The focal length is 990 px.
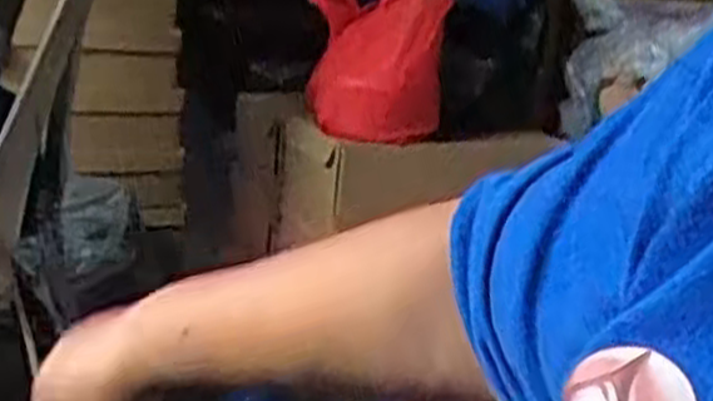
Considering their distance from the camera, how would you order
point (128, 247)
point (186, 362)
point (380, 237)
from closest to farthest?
point (380, 237)
point (186, 362)
point (128, 247)

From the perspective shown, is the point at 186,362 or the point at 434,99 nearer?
the point at 186,362

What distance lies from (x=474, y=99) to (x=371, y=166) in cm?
16.4

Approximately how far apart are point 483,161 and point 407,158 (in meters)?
0.134

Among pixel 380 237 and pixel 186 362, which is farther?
pixel 186 362

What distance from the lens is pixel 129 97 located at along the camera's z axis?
2134 millimetres

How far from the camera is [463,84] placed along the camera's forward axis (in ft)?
3.773

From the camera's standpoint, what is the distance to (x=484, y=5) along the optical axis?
3.740 ft

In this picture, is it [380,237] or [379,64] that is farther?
[379,64]

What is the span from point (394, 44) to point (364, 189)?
16.8 centimetres

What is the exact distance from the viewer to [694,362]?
0.701 ft

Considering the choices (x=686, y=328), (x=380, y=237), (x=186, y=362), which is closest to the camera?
(x=686, y=328)

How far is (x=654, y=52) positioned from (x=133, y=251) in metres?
1.160

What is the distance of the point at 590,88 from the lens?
127.2 centimetres

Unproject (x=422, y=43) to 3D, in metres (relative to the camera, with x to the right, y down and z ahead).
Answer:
(0.072, -0.170, 1.070)

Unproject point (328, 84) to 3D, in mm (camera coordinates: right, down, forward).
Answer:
(-29, -122, 1047)

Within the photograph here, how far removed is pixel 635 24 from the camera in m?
1.130

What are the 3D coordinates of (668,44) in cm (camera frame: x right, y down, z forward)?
(33.2, -16.6, 104.8)

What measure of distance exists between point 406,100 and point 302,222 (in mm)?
246

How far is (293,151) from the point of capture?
1233 millimetres

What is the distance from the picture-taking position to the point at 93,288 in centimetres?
151.9

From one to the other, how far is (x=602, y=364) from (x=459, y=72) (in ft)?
3.063

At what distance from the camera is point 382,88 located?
1059 millimetres
